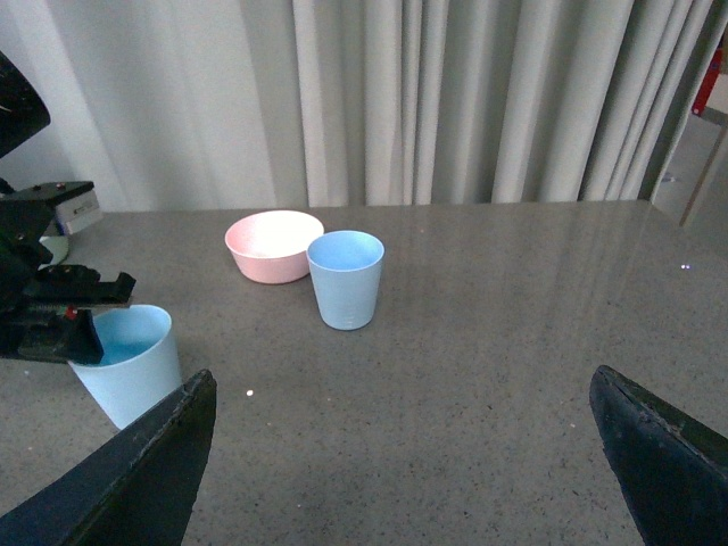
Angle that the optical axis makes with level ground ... 33°
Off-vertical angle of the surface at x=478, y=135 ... 3°
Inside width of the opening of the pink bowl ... 0.111 m
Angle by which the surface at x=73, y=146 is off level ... 85°
